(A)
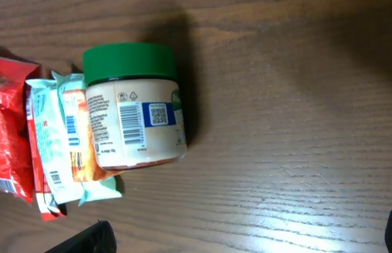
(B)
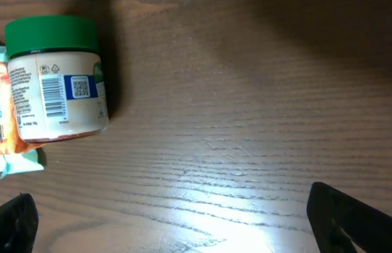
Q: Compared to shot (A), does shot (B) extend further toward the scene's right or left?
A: Right.
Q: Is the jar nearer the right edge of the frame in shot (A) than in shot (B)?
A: Yes.
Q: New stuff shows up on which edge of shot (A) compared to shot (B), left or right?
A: Left.
